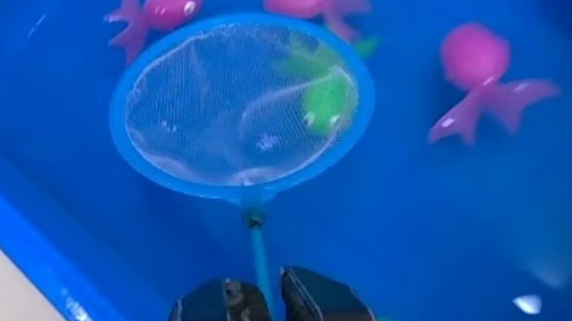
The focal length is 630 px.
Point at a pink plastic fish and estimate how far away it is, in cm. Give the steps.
Location: (474, 53)
Endpoints: (453, 83), (552, 96)
Size in the image = √((552 − 453)² + (96 − 83)²) = 100 px
True size ≈ 2.9 cm
Depth = focal length × true size / size in the image = 630 × 2.9 / 100 = 18.3 cm
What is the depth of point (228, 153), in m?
0.175
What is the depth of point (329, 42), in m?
0.177
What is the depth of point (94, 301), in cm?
16.8
